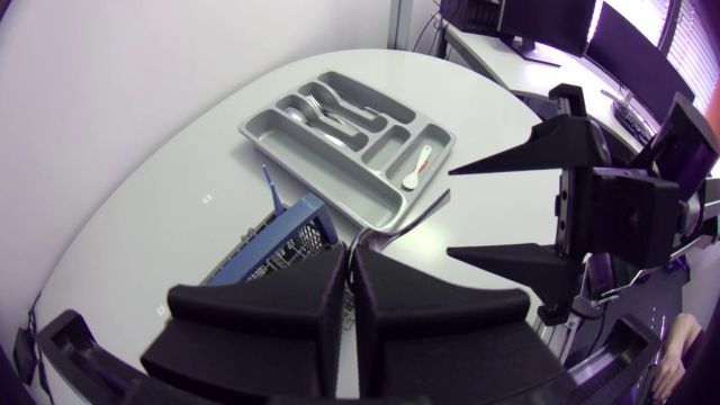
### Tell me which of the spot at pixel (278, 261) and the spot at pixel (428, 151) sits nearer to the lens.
spot at pixel (278, 261)

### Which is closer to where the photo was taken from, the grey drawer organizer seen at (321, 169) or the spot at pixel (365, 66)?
grey drawer organizer seen at (321, 169)

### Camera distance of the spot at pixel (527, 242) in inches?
15.1

